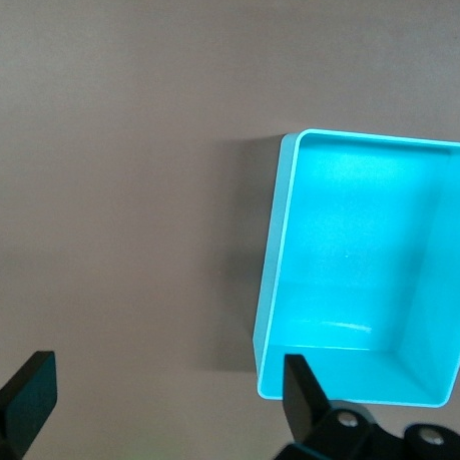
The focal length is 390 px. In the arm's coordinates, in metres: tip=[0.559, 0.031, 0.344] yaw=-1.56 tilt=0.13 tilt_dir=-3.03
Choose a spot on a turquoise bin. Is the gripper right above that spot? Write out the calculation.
Turquoise bin: at (387, 224)
Going straight down, the gripper lands at: (183, 200)
Offset right in the picture: about 0.272 m
Offset up in the picture: about -0.039 m
Picture right, in the arm's axes = (cos(yaw), sin(yaw)) = (cos(-1.56), sin(-1.56)) = (0.011, -1.000)
Picture up, in the arm's axes = (-sin(yaw), cos(yaw)) = (1.000, 0.011)
Move = offset right * picture right + offset up * picture up = 0.272 * (0.011, -1.000) + (-0.039) * (1.000, 0.011) = (-0.036, -0.272) m
Goal = tip + move = (0.559, 0.031) + (-0.036, -0.272) = (0.523, -0.241) m
Distance to move = sqrt((-0.036)^2 + (-0.272)^2) = 0.274 m
Lined up (within 0.02 m)? 0.274 >= 0.02, so no
